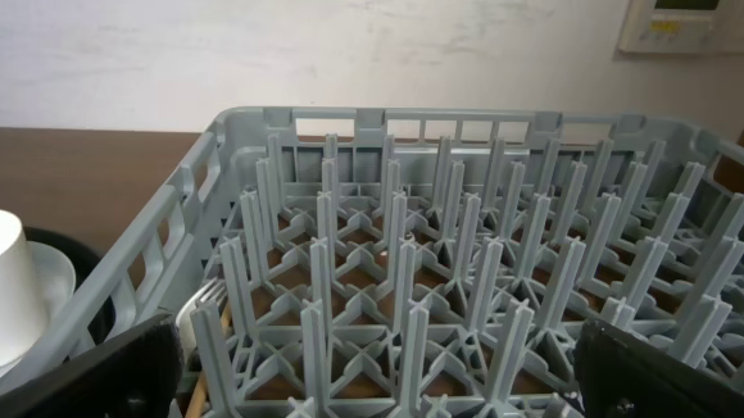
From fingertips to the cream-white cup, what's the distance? 27.4 cm.
